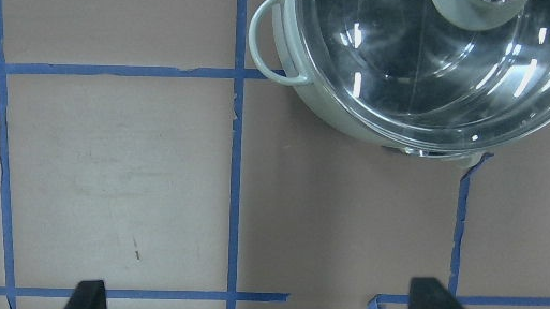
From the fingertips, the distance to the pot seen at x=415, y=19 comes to 38 cm.
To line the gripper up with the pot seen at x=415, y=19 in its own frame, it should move 16 cm right and 11 cm up.
